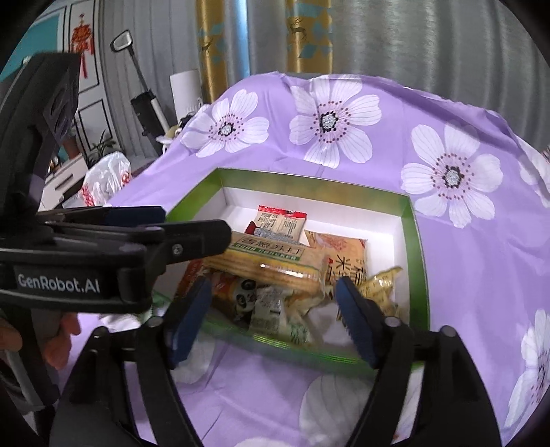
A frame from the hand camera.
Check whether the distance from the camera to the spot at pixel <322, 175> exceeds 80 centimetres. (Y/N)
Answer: N
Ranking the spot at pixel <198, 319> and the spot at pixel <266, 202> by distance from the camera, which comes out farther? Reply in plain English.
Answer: The spot at pixel <266, 202> is the more distant one.
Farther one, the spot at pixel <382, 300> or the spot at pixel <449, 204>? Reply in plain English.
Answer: The spot at pixel <449, 204> is further away.
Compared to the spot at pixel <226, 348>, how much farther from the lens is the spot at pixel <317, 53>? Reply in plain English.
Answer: Around 47.8 centimetres, I think.
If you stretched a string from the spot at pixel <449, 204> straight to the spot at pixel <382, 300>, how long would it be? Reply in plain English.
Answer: approx 31.1 centimetres
